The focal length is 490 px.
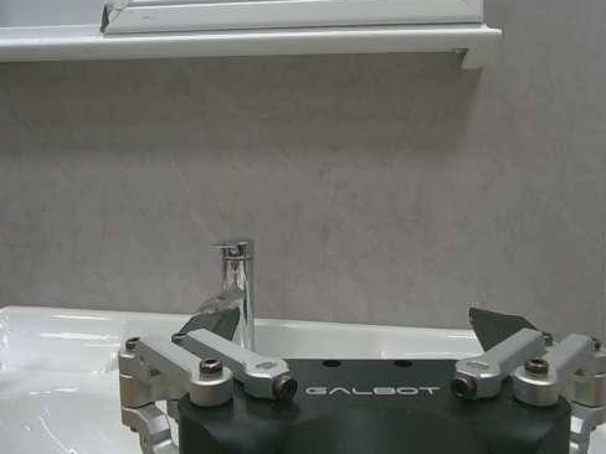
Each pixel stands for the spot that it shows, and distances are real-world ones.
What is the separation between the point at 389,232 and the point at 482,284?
0.15 meters

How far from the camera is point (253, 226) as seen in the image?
2.346ft

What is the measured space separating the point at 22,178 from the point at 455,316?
69.4cm

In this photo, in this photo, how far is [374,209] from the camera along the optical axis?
681 mm

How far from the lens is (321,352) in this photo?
26.65 inches

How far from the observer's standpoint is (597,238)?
0.63m

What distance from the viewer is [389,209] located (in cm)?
67.7

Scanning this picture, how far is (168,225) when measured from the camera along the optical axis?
740 millimetres

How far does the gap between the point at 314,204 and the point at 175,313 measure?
0.875 ft

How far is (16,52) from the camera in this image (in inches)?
25.97

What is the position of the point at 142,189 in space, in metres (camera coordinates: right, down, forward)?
(-0.242, -0.058, 0.746)

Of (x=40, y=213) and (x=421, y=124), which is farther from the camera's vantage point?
(x=40, y=213)

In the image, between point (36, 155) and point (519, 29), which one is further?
point (36, 155)

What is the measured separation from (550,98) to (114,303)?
700 mm

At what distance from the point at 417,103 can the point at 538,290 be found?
306 mm

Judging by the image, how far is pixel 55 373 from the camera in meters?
0.68

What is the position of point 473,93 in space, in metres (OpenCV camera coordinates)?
(0.236, -0.185, 0.649)

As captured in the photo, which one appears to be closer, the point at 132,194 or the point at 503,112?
the point at 503,112

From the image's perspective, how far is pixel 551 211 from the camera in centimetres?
63.6

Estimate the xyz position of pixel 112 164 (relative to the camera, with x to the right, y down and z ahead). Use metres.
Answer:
(-0.291, -0.097, 0.754)

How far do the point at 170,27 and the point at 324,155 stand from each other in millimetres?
261
